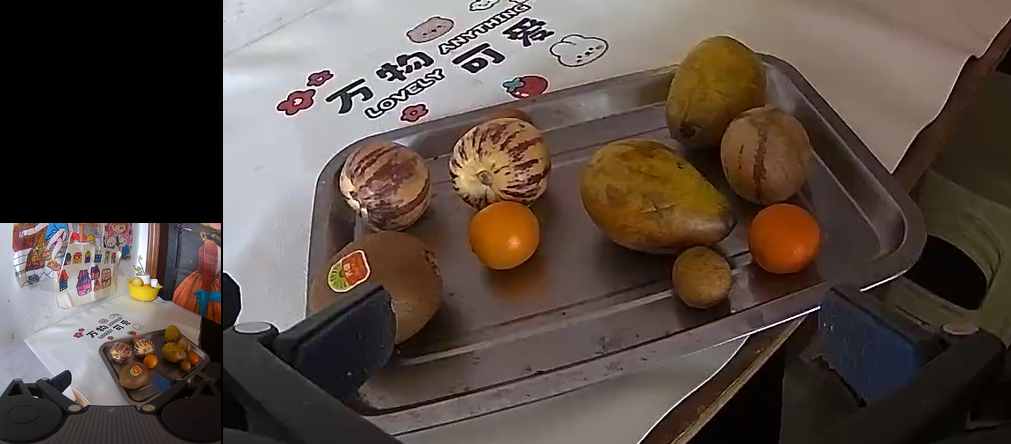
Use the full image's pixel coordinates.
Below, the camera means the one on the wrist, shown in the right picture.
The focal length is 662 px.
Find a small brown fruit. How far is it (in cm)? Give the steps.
Pixel: (701, 276)
Edges: (703, 246), (703, 308)
Apparent size = 308 - 246 = 62 px
True size ≈ 2.8 cm
Depth = focal length * true size / apparent size = 662 * 2.8 / 62 = 29.9 cm
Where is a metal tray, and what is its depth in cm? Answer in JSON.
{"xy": [881, 194], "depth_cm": 31.6}
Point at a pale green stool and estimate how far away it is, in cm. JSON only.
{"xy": [1004, 177], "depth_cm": 67.8}
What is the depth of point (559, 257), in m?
0.33
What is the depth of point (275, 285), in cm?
32.8
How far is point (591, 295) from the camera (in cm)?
31.0
